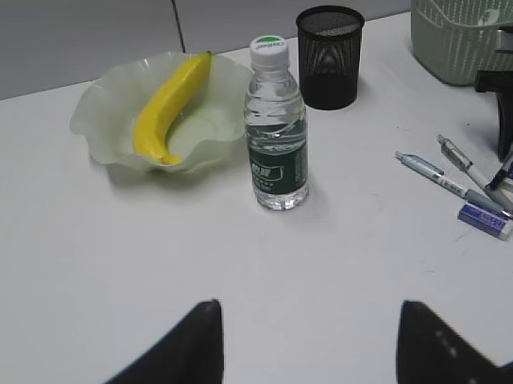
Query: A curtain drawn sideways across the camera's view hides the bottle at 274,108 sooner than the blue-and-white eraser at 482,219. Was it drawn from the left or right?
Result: Left
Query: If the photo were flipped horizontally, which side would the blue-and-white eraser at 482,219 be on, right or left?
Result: Left
